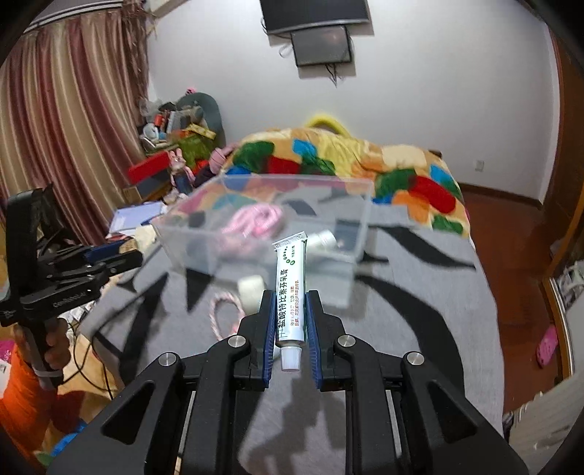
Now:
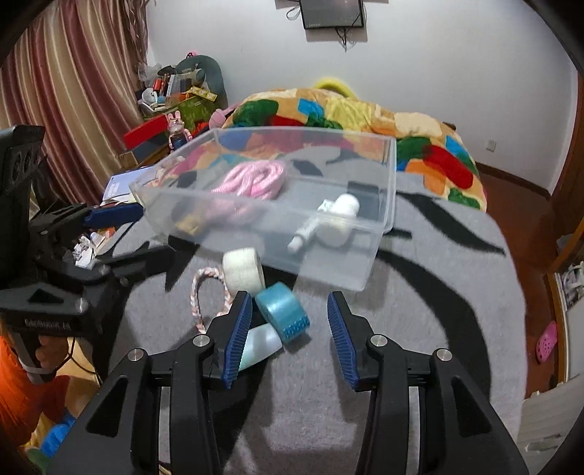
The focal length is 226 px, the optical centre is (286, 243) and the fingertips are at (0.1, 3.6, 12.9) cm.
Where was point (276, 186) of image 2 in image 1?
[276, 226]
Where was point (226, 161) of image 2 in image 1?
[230, 202]
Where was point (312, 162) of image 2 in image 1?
[306, 201]
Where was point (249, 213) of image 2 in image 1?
[255, 249]
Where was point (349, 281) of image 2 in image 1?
[336, 301]
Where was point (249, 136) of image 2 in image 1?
[249, 179]
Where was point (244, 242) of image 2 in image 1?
[252, 272]
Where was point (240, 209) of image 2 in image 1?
[247, 246]
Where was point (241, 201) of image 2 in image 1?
[247, 239]
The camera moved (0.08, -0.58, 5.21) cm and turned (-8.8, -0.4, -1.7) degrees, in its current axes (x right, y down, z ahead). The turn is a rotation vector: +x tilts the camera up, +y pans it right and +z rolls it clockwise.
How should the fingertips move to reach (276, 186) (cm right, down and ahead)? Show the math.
Match in image 1: (276, 226)
Lens distortion: small
Without the rotation = (276, 226) rotated by (8.8, 0.4, 1.7) degrees = (278, 190)
Disparity in y = 190 − 186 = 4 px, too small to triangulate
Depth ≈ 26.5 cm
Right of the camera ≈ -1.2 cm
Down from the camera ≈ -6.9 cm
Offset = (right, down, depth) − fingertips = (-1.2, -6.9, 26.5) − (0.1, 3.6, 12.9) = (-1.3, -10.5, 13.6) cm
Would the fingertips close on that exact spot? no
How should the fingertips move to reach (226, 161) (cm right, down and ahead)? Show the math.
Match in image 1: (230, 202)
Lens distortion: small
Without the rotation = (230, 202) rotated by (8.8, 0.4, 1.7) degrees = (231, 163)
Disparity in x = 231 − 226 = 5 px, too small to triangulate
Depth ≈ 32.3 cm
Right of the camera ≈ -9.2 cm
Down from the camera ≈ -12.6 cm
Offset = (right, down, depth) − fingertips = (-9.2, -12.6, 32.3) − (0.1, 3.6, 12.9) = (-9.3, -16.2, 19.4) cm
Would the fingertips close on that exact spot? no
